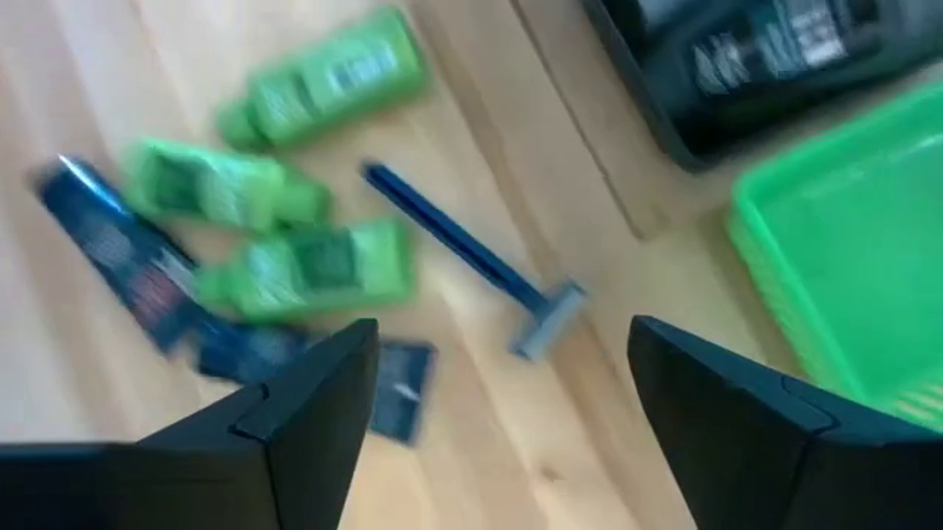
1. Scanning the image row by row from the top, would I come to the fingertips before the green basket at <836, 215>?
no
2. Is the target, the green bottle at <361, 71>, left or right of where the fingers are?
left
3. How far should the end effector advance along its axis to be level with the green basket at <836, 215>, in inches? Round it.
around 4in
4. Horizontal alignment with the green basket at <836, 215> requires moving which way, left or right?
right
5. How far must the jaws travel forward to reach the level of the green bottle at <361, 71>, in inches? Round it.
around 5in
